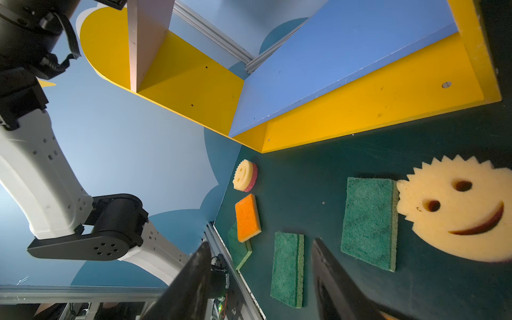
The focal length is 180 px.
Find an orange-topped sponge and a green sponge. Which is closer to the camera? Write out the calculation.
Orange-topped sponge: pixel (248, 218), depth ≈ 52.5 cm
Green sponge: pixel (370, 220), depth ≈ 26.8 cm
Compare the depths: 26.8 < 52.5
Closer to the camera: green sponge
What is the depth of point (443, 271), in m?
0.209
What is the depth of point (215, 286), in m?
0.490
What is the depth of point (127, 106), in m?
0.656
